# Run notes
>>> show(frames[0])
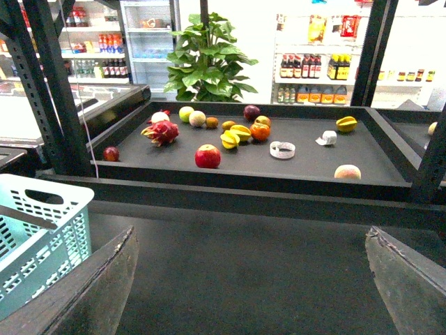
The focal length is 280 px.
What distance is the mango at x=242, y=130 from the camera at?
1255 millimeters.
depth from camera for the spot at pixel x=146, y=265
655 millimeters.
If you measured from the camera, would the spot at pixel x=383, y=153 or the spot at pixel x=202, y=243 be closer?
The spot at pixel x=202, y=243.
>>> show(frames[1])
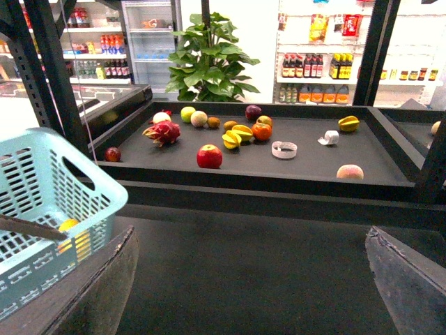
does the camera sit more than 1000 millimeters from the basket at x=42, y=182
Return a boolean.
False
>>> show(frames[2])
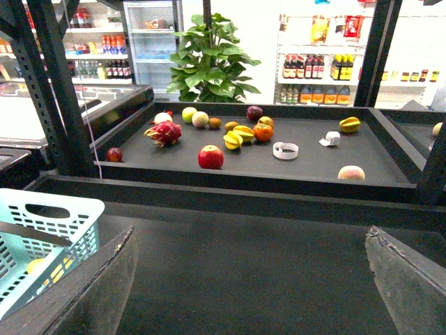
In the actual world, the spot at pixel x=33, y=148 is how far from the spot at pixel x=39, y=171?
86 millimeters.
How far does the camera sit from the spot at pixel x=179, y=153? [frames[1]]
1164 millimeters.
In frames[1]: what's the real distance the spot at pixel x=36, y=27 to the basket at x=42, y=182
398 millimeters.
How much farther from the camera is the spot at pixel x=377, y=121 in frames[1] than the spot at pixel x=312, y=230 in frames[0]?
529 millimeters.
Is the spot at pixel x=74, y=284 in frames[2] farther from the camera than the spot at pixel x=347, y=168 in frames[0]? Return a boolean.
False
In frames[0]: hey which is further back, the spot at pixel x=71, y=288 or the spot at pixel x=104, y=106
The spot at pixel x=104, y=106.
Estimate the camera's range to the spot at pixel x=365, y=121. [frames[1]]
1445 millimeters.
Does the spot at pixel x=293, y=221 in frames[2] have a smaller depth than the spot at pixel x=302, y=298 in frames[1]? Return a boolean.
False
